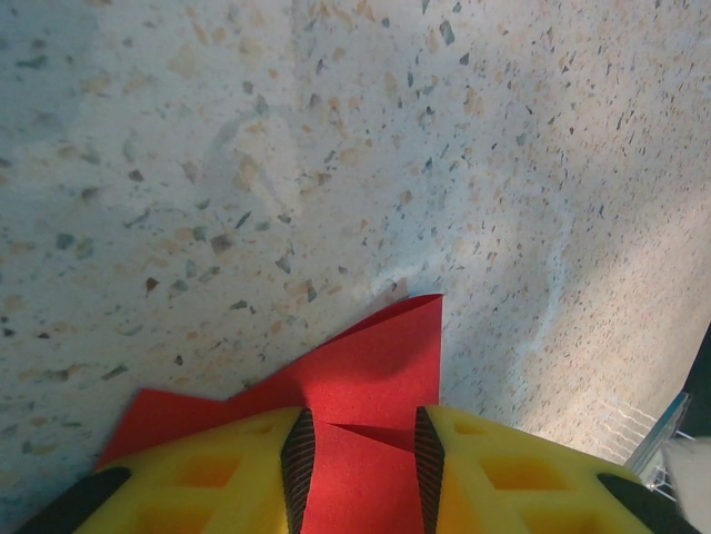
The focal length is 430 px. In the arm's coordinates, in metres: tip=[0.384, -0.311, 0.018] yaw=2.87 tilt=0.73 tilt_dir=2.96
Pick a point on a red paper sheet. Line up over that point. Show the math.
Red paper sheet: pixel (363, 383)
Going straight down, the gripper lands at: (340, 407)
Offset right in the image: about 0.007 m
Offset up in the image: about 0.004 m
Image right, in the arm's axes = (cos(yaw), sin(yaw)) = (cos(2.87), sin(2.87)) = (-0.963, 0.268)
Image up, in the arm's axes = (-sin(yaw), cos(yaw)) = (-0.268, -0.963)
Move = offset right * image right + offset up * image up = 0.007 * (-0.963, 0.268) + 0.004 * (-0.268, -0.963) = (-0.008, -0.002) m
Target = tip + move = (0.384, -0.311) + (-0.008, -0.002) = (0.376, -0.313) m
Distance to move = sqrt((-0.008)^2 + (-0.002)^2) = 0.008 m
Lined up to begin with (within 0.02 m)? 0.008 < 0.02, so yes
